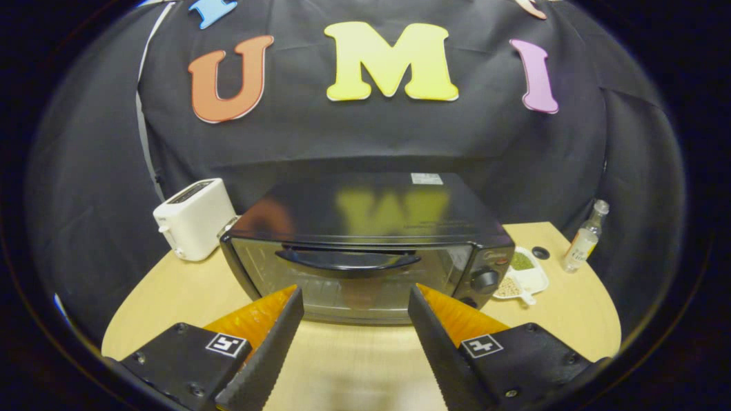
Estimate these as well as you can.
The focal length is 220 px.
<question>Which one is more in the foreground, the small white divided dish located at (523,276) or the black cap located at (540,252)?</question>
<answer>small white divided dish</answer>
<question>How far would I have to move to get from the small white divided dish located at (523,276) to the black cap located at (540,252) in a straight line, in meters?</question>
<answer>0.131</answer>
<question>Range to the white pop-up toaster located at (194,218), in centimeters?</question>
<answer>39.7</answer>
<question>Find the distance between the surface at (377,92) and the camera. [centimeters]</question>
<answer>50.6</answer>
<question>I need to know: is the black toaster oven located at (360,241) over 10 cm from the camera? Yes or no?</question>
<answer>Yes.</answer>
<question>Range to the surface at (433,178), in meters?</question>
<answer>0.370</answer>
